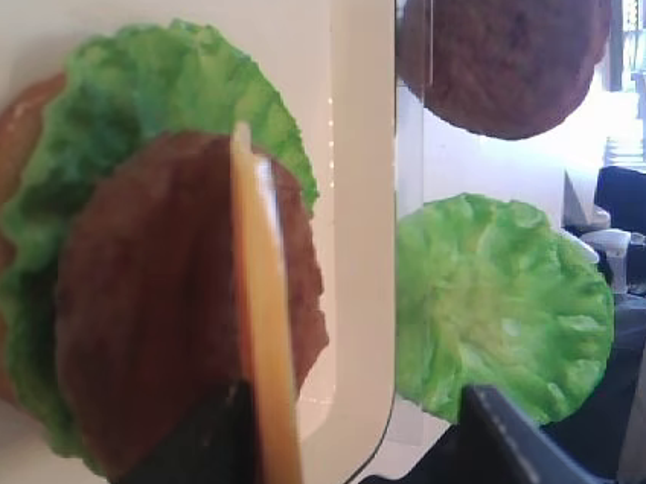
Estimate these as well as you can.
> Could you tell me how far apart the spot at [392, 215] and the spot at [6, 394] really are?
175mm
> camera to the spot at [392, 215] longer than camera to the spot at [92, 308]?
yes
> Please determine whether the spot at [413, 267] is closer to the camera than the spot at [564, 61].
no
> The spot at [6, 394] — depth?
164mm
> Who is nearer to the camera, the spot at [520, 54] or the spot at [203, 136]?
the spot at [203, 136]
